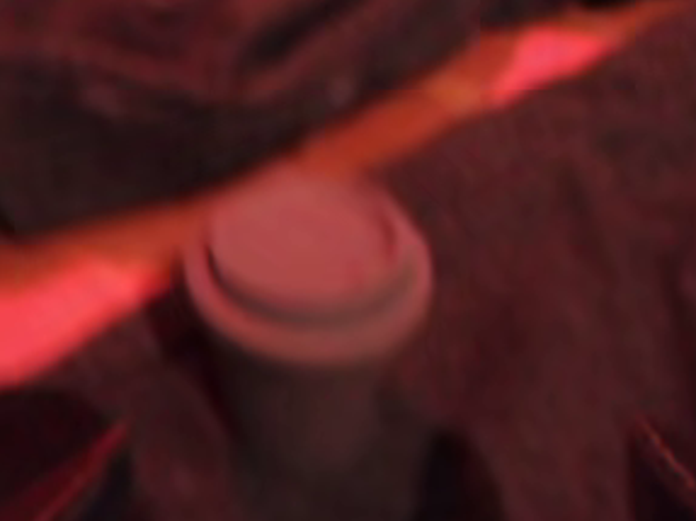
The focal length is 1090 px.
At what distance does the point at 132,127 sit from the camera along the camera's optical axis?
200 millimetres

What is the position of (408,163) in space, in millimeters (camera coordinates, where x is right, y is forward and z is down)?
(12, 222, -20)

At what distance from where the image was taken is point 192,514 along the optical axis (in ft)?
0.550

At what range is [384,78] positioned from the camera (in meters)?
0.227

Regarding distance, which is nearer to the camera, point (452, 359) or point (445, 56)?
point (452, 359)

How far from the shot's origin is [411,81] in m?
0.257

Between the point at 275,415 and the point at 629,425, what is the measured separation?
59 millimetres

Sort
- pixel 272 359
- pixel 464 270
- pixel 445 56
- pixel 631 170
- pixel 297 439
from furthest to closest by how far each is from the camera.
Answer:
1. pixel 445 56
2. pixel 631 170
3. pixel 464 270
4. pixel 297 439
5. pixel 272 359

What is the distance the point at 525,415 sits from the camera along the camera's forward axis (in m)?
0.182

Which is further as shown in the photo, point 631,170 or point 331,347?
point 631,170

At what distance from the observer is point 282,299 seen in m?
0.149

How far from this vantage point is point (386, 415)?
0.182 meters

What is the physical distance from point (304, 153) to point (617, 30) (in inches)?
3.77

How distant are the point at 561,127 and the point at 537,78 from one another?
39 mm

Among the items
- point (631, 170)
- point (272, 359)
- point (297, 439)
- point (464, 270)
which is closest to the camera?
point (272, 359)

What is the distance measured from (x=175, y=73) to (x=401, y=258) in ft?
0.240

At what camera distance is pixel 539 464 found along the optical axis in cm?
17.6

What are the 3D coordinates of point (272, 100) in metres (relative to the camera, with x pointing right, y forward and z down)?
(-0.014, 0.202, -0.030)

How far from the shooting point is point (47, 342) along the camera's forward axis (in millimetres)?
197

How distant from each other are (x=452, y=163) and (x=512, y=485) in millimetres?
73

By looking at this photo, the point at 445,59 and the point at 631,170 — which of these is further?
the point at 445,59

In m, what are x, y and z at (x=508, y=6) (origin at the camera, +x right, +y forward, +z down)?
(0.040, 0.270, -0.063)

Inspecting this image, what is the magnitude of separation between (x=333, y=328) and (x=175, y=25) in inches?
4.73
